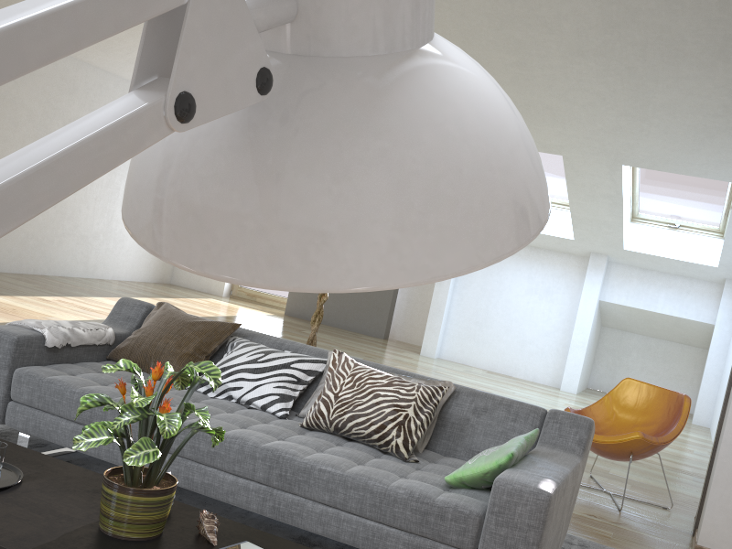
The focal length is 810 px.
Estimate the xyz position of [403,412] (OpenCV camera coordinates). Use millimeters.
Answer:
(151, 559, 3269)

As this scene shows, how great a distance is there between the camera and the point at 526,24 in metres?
6.35

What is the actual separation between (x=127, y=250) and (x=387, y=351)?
447 cm

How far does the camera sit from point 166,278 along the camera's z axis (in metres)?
13.1

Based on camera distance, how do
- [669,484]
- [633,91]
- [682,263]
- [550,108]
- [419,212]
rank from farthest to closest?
1. [682,263]
2. [550,108]
3. [633,91]
4. [669,484]
5. [419,212]

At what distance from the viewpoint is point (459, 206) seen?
0.25 metres

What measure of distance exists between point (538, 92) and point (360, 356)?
358cm

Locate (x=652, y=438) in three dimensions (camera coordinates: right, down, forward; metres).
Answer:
(1.69, 0.97, 4.65)

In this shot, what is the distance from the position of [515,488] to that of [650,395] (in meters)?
2.89

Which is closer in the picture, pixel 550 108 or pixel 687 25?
pixel 687 25

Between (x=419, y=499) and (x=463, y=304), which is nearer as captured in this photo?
(x=419, y=499)

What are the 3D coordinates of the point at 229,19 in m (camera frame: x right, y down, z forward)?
(-0.04, -0.07, 0.22)

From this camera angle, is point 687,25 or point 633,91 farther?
point 633,91

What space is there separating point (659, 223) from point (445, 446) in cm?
653

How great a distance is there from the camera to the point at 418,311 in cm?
1153

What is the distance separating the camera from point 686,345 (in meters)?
10.1

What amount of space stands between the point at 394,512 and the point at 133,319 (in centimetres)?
202

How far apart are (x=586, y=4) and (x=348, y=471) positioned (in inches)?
171

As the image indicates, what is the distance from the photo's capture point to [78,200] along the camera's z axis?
11091 millimetres

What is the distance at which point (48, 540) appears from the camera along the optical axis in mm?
2058

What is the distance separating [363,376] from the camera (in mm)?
3409

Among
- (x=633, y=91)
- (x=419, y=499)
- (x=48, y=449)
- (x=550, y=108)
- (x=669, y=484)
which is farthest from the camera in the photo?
(x=550, y=108)

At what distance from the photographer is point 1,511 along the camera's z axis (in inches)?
86.2
